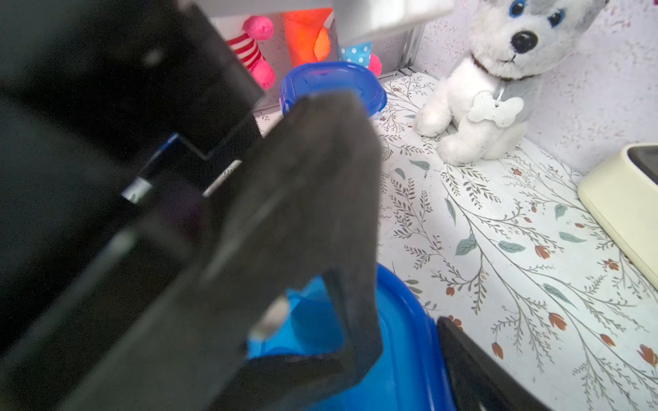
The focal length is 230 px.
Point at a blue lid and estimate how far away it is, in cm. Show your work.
Position in the image: (327, 76)
Edges: (280, 87), (383, 88)
Size in pixels = sqrt((383 - 280)^2 + (88 - 87)^2) = 103 px
True size: about 8.5 cm
Distance = focal length * true size / size in pixels = 230 * 8.5 / 103 = 19.0 cm
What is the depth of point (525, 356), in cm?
21.0
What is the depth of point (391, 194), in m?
0.317
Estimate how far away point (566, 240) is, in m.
0.280
